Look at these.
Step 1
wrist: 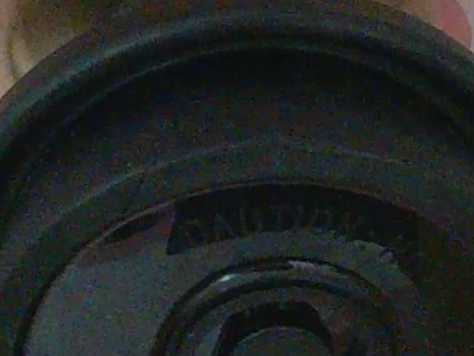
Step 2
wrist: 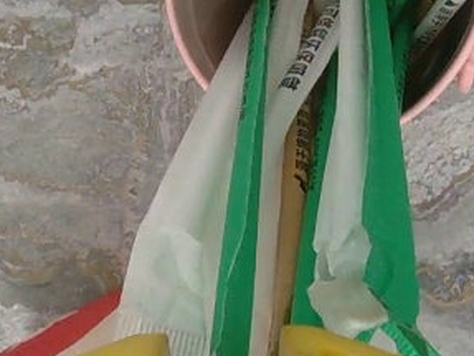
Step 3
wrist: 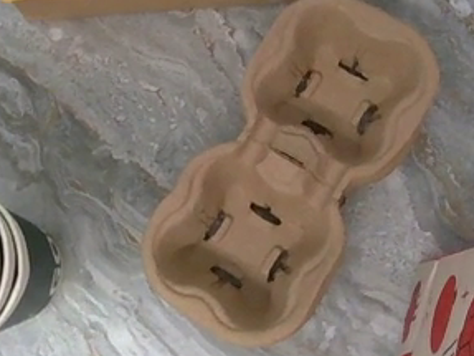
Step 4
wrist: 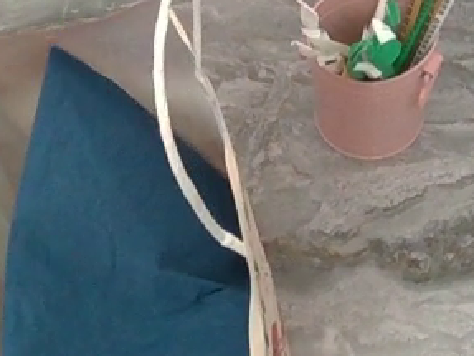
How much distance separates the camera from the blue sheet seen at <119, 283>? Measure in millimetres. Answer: 272 millimetres
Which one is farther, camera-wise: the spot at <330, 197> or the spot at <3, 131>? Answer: the spot at <330, 197>
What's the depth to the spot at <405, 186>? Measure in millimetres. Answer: 525 millimetres
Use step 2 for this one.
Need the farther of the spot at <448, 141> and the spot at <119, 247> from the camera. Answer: the spot at <119, 247>
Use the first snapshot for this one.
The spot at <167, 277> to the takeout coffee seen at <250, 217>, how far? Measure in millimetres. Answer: 12 millimetres
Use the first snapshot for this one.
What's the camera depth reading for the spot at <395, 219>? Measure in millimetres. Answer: 72 millimetres
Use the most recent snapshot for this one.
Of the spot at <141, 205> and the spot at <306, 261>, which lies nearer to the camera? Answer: the spot at <141, 205>
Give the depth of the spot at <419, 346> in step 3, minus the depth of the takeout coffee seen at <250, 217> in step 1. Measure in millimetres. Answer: 274 millimetres
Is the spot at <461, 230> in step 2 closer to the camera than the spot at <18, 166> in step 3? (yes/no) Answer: yes
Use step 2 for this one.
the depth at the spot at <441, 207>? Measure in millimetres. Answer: 293 millimetres
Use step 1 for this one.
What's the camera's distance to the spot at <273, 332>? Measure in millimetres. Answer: 77 millimetres
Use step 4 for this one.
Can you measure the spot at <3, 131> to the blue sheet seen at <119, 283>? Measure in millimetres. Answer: 113 millimetres
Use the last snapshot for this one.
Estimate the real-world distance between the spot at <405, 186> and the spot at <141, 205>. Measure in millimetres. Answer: 295 millimetres
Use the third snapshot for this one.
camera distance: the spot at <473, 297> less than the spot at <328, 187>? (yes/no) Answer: yes
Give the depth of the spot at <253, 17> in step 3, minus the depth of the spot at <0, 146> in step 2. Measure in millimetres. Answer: 115 millimetres
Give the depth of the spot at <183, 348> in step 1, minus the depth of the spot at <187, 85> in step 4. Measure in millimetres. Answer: -225 millimetres
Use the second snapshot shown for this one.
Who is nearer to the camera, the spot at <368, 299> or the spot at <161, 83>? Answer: the spot at <368, 299>
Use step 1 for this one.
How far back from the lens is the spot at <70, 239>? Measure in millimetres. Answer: 70 millimetres
